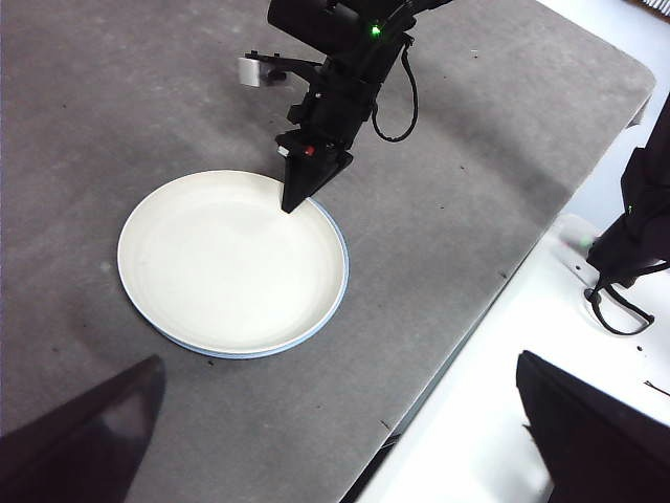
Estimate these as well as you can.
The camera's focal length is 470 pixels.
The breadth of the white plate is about 21 cm.
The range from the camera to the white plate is 46 cm.
